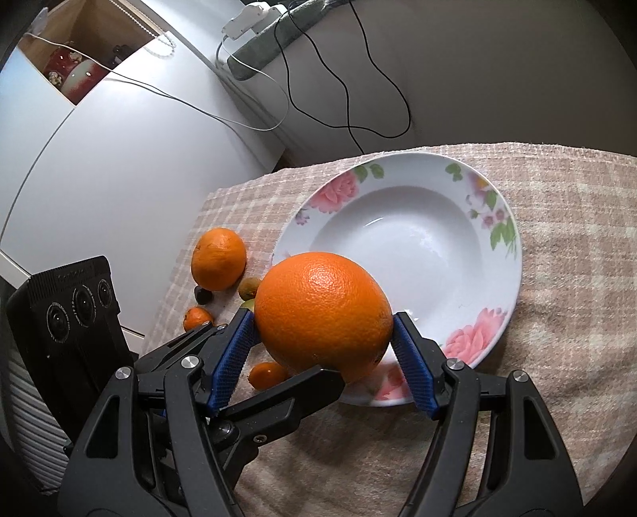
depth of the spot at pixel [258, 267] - 26.3 centimetres
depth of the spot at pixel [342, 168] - 26.9 centimetres
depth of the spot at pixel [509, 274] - 9.7 centimetres
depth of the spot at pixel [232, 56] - 40.8 centimetres
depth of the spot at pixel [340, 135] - 55.4 centimetres
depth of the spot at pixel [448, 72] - 31.5 centimetres
